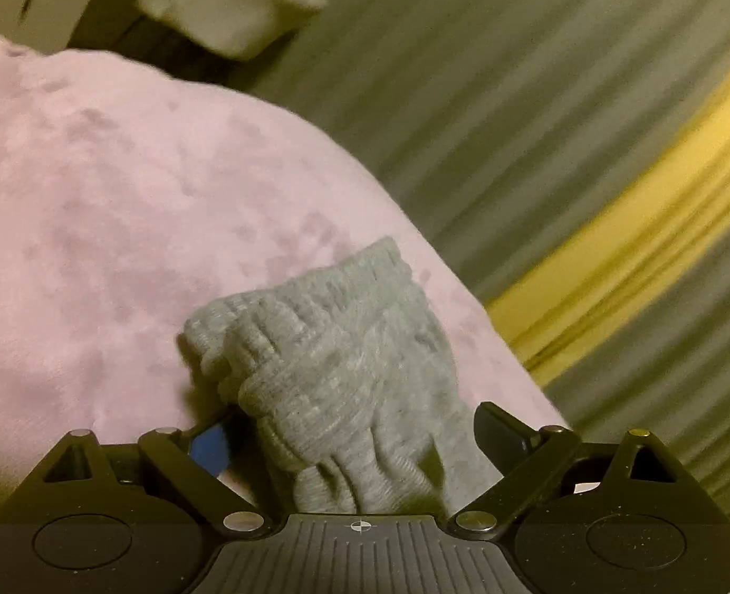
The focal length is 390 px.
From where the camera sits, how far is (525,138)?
1.010m

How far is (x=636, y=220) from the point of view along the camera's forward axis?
3.002 ft

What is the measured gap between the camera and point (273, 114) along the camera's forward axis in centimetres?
45.3

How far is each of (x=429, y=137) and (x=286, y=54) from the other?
0.614 m

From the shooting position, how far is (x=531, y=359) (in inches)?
43.92

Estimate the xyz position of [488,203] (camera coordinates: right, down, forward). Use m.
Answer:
(0.363, -0.276, 1.094)

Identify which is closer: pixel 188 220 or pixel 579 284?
pixel 188 220

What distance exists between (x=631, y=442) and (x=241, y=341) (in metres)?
0.127

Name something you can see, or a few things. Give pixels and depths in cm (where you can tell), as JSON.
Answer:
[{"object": "ribbed cuff", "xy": [316, 343]}, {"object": "pink blanket", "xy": [95, 227], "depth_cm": 16.6}]

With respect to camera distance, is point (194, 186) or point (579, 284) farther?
point (579, 284)

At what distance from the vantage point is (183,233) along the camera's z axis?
0.699 feet

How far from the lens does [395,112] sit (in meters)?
1.127

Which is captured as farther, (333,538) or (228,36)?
(228,36)

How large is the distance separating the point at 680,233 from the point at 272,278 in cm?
116.5

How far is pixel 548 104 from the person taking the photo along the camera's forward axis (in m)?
0.952

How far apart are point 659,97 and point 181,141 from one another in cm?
121.7

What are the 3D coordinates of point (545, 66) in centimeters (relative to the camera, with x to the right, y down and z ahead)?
(53.3, -68.3, 92.3)

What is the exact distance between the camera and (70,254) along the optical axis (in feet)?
0.475
